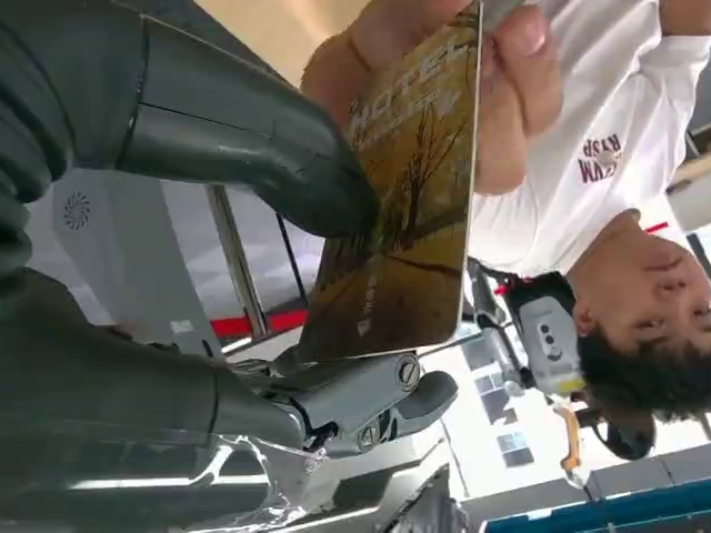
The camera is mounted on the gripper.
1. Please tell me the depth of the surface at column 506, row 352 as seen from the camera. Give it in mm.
1990 mm
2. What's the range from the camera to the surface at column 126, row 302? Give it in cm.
110.2 cm
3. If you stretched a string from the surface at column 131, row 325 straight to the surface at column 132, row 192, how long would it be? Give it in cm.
36.0 cm
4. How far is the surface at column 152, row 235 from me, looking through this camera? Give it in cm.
122.5 cm
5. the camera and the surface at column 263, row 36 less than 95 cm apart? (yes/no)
yes
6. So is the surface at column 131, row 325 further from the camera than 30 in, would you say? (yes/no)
yes
